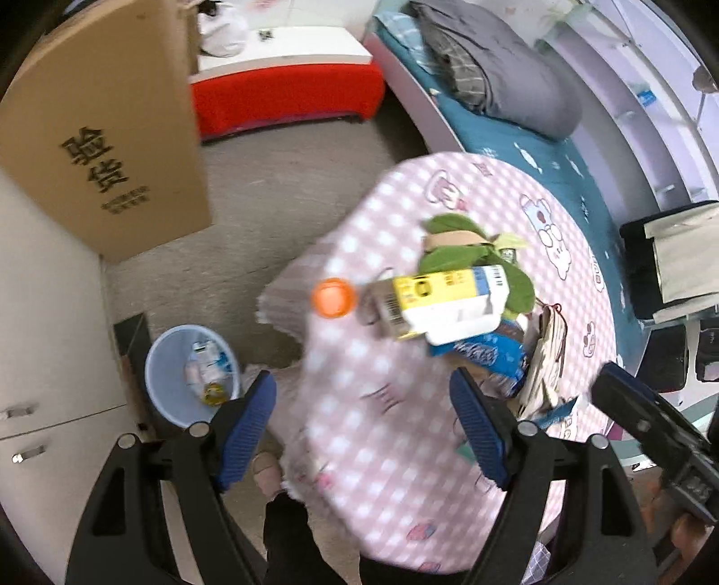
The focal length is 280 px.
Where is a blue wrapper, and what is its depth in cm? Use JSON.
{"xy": [490, 355], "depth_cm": 21.0}
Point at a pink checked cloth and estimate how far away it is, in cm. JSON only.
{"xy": [386, 396], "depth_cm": 21.0}
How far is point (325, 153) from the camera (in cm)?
103.6
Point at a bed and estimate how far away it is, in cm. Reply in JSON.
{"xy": [517, 121], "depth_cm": 82.8}
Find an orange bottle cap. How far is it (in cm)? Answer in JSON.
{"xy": [333, 298], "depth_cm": 20.2}
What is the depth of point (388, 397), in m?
0.211
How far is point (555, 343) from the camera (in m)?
0.244
